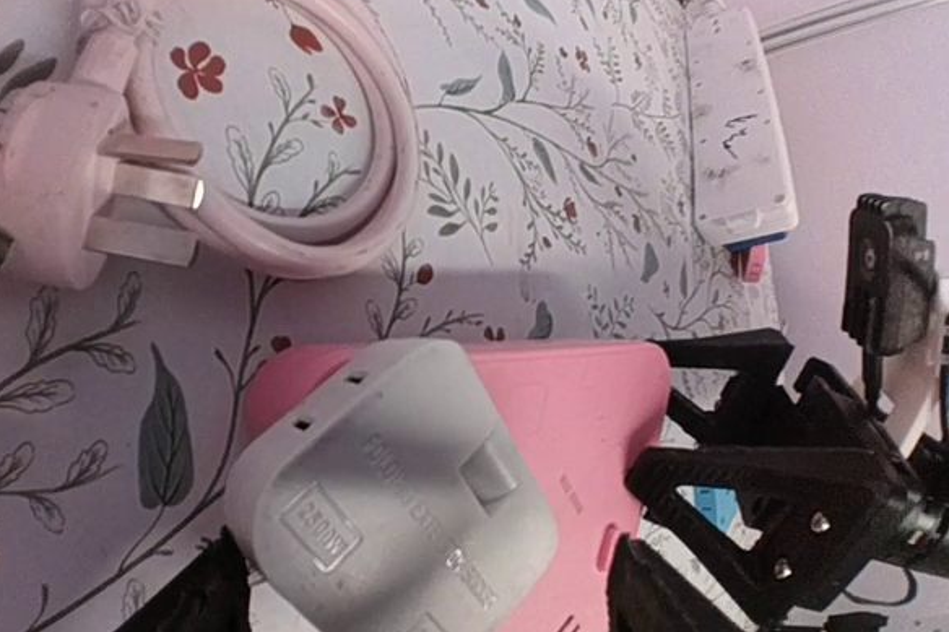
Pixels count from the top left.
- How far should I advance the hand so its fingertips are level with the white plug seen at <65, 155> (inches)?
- Close to 0.5 in.
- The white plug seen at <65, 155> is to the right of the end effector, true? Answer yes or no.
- No.
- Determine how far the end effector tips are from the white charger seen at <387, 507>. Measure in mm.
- Distance is 17 mm.
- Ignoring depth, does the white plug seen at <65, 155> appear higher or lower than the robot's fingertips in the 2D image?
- The white plug seen at <65, 155> is higher in the 2D image.
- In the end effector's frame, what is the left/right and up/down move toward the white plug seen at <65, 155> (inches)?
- The gripper should go 2.2 in left and 3.0 in up.
